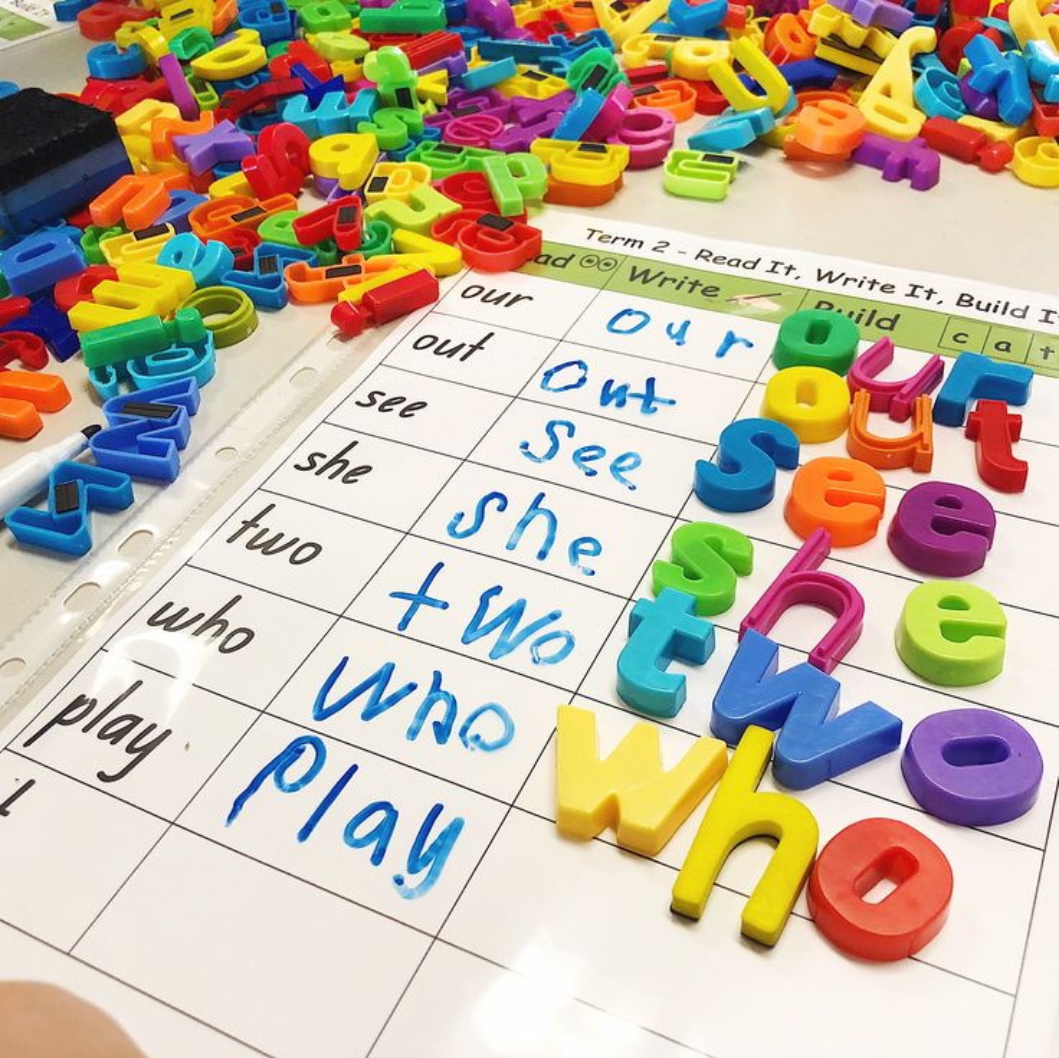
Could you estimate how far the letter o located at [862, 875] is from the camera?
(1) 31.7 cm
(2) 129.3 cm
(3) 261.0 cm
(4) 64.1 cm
(1) 31.7 cm
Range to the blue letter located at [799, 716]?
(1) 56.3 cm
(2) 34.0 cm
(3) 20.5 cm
(2) 34.0 cm
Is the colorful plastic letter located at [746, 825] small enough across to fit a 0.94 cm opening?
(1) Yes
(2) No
(2) No
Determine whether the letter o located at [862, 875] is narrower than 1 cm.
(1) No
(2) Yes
(1) No
